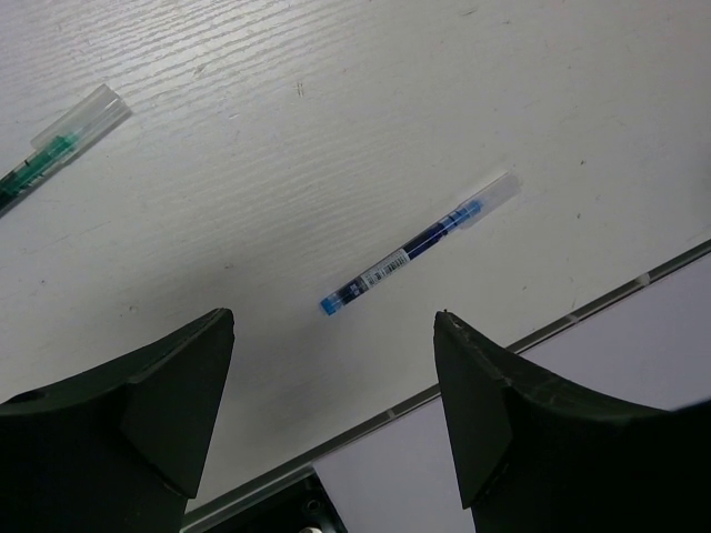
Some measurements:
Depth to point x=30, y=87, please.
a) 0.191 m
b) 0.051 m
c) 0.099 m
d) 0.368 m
a

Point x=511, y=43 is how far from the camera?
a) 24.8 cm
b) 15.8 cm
a

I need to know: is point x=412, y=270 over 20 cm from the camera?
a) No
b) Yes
b

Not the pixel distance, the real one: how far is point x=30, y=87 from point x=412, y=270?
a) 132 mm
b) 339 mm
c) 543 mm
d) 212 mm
d

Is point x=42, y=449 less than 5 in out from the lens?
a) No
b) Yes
b

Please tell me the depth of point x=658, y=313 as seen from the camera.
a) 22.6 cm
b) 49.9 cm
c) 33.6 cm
c

